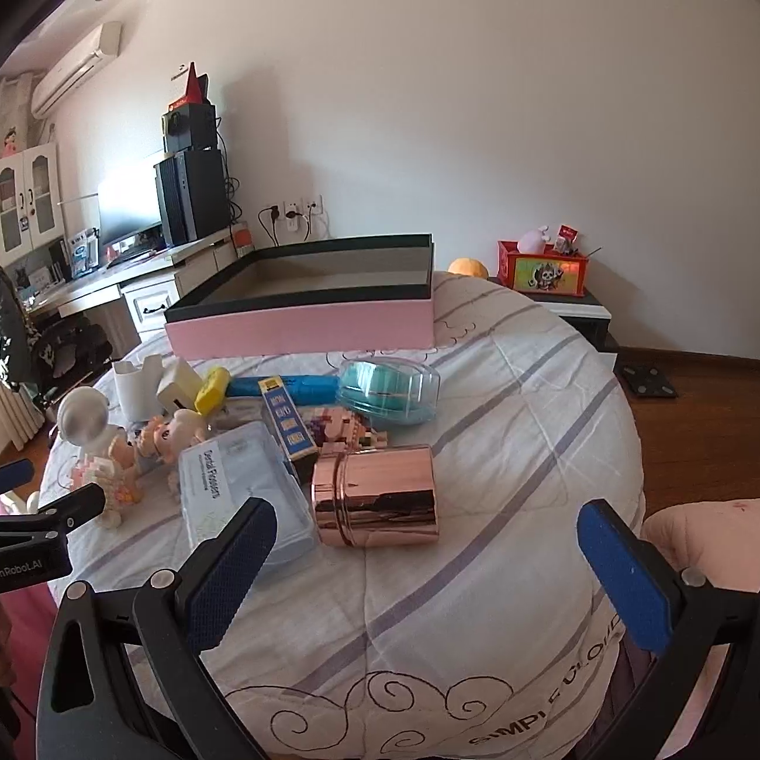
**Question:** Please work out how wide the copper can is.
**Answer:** Around 5.2 centimetres, I'd say.

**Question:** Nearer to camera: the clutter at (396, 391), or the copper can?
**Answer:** The copper can, I think.

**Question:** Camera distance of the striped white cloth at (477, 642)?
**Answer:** It's roughly 12.2 centimetres from the lens.

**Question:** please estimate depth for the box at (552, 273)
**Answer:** 125.6 centimetres.

